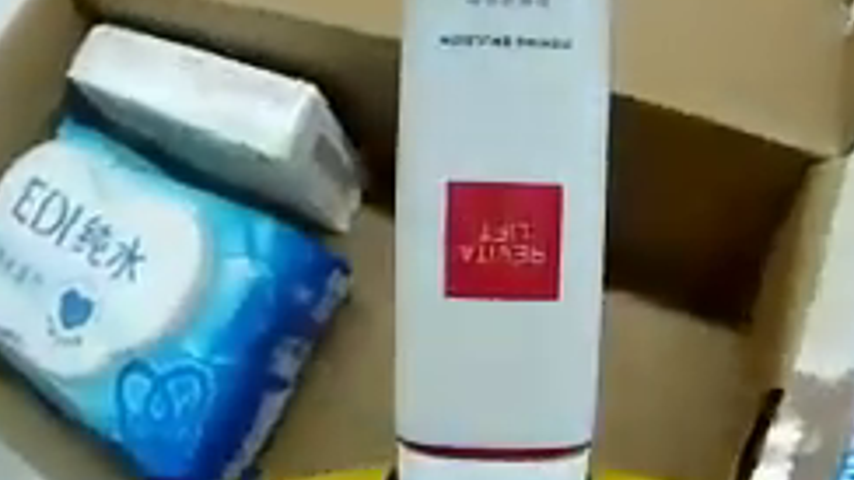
Input: Which way should the soft blue pack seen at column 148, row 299 slide to get closer to the centre of the photo, right or left?
a. left
b. right
Output: b
Input: A hand reaching in from which edge of the photo is more likely to knock the soft blue pack, right or left?
a. right
b. left
Output: b
